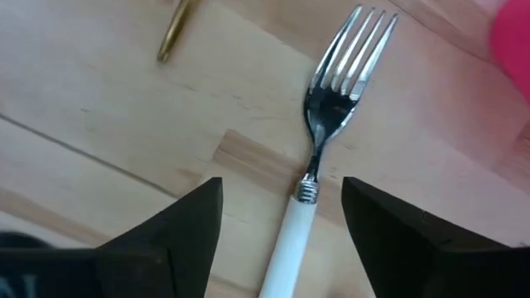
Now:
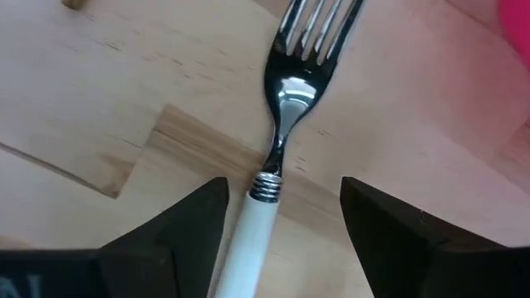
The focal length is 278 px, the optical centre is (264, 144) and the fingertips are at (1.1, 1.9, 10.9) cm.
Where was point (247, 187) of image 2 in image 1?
[291, 192]
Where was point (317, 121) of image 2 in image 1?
[347, 139]
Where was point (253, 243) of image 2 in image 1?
[296, 237]
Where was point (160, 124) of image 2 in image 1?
[222, 144]
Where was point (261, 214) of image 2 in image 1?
[302, 213]
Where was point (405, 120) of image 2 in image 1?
[418, 137]
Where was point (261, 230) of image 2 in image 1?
[302, 226]
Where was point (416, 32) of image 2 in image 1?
[425, 68]
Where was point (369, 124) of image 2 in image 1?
[389, 140]
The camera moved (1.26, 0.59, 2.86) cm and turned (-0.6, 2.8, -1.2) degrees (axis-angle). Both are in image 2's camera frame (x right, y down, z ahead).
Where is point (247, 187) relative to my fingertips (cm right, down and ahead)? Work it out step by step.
Match in image 1: (291, 192)
Lens distortion: small
Without the rotation = (291, 192) rotated by (0.6, -2.8, 1.2) degrees = (276, 189)
Disparity in x = 276 - 247 = 29 px
Pixels from centre = 276 - 264 = 12 px
Depth = (focal length * move right - pixels from centre * move ahead) / disparity = (278 * 1.26 - 12 * 2.86) / 29 = (350.28 - 34.32) / 29 = 315.96 / 29 = 10.9 cm
Right of the camera = (x - centre x) * depth / focal length = (247 - 264) * 10.9 / 278 = -0.7 cm
Down from the camera = (y - centre y) * depth / focal length = (187 - 144) * 10.9 / 278 = 1.7 cm
Offset = (right, down, depth) - fingertips = (-0.7, 1.7, 10.9) - (1.1, 1.9, 10.9) = (-1.8, -0.2, 0.0) cm
Between the fingers? yes
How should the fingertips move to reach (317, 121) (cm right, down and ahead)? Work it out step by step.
Match in image 1: (347, 139)
Lens distortion: small
Without the rotation = (347, 139) rotated by (0.6, -2.8, 1.2) degrees = (333, 138)
Disparity in y = 138 - 121 = 17 px
Pixels from centre = 138 - 144 = -6 px
Depth = (focal length * move down - pixels from centre * move ahead) / disparity = (278 * 0.59 - (-6) * 2.86) / 17 = (164.02 - (-17.16)) / 17 = 181.18 / 17 = 10.7 cm
Right of the camera = (x - centre x) * depth / focal length = (317 - 264) * 10.7 / 278 = 2.0 cm
Down from the camera = (y - centre y) * depth / focal length = (121 - 144) * 10.7 / 278 = -0.9 cm
Offset = (right, down, depth) - fingertips = (2.0, -0.9, 10.7) - (1.1, 1.9, 10.9) = (0.9, -2.8, -0.2) cm
Between the fingers? no
